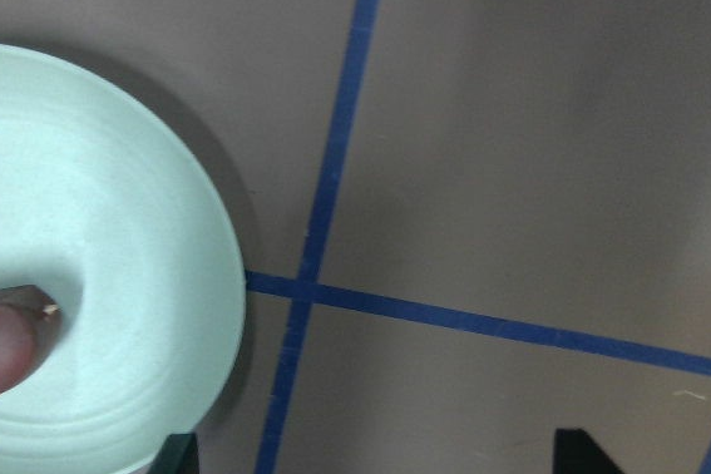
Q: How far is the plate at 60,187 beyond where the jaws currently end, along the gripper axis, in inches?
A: It's 4.0 inches.
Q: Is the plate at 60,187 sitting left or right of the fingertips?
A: It's left for the plate at 60,187.
